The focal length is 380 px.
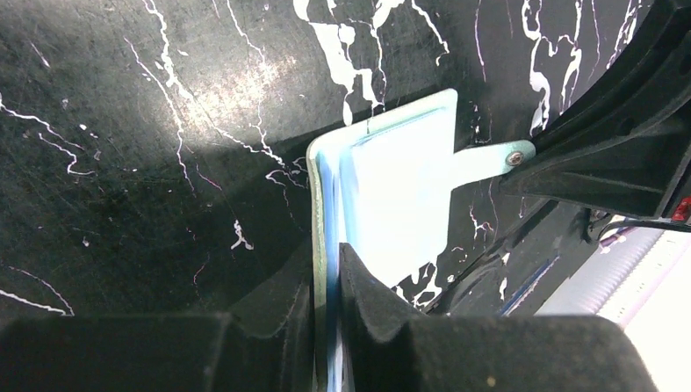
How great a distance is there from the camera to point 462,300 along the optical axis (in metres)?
0.30

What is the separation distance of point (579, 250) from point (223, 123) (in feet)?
1.41

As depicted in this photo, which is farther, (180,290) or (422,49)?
(422,49)

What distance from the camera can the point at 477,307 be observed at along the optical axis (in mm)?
322

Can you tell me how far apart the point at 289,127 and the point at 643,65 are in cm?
16.3

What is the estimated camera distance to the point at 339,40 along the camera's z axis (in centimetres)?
15.2

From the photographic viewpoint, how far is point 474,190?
25.1 centimetres

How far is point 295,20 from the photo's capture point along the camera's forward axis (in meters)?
0.14

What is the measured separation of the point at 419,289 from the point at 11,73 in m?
0.23

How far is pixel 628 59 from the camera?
7.32 inches

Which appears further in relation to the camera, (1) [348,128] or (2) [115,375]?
(1) [348,128]

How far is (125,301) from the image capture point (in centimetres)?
13.3

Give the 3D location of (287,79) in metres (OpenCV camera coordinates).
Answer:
(-0.022, -0.044, 0.144)

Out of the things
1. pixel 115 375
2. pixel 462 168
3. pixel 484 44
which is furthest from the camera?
pixel 462 168

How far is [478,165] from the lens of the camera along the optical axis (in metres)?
0.23

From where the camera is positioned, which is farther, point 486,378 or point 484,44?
point 484,44

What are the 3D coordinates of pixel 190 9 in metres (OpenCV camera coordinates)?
(-0.048, -0.058, 0.116)

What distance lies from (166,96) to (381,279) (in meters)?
0.13

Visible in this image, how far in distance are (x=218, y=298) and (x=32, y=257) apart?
6.7cm

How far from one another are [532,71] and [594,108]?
60mm

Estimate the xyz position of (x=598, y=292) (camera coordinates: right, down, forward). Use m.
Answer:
(0.355, 0.135, 0.539)

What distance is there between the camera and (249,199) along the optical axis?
15.1 cm

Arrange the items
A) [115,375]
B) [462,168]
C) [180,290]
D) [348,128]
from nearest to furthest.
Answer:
[115,375] → [180,290] → [348,128] → [462,168]
